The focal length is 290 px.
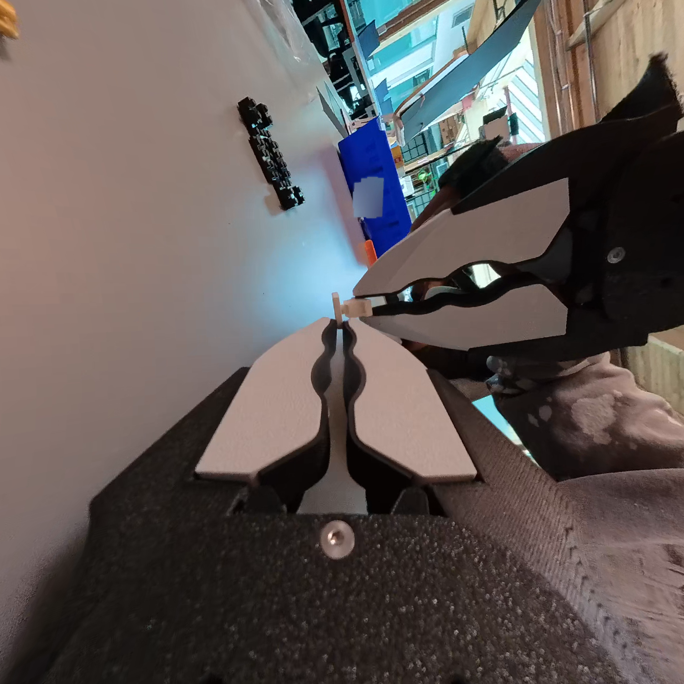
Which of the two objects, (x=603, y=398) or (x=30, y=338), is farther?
(x=603, y=398)

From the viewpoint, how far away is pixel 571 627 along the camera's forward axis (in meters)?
0.041

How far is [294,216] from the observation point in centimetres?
26.9

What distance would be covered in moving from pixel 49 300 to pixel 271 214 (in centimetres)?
17.3

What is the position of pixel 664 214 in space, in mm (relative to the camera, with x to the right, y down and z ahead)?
(115, -45, 102)

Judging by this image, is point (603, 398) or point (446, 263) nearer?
point (446, 263)

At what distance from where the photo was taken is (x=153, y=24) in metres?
0.154

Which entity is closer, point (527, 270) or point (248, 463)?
point (248, 463)

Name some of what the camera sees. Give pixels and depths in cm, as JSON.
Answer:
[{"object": "black lego assembly", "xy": [270, 155], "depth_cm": 24.4}, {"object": "blue bin", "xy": [393, 201], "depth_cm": 63.8}, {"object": "stud", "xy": [357, 307], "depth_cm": 14.1}, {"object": "white table", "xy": [129, 259], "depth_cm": 10.7}]

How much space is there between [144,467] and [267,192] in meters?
0.222

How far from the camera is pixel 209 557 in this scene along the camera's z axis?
0.152ft

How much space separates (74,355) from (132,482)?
49mm

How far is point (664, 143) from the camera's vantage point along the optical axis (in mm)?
94

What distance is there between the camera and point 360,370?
0.095 m

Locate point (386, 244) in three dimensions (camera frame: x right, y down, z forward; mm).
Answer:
(105, -230, 679)

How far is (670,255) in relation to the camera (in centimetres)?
10.7

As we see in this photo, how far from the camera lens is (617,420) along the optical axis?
29.1 centimetres

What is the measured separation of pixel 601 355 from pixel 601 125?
293 mm
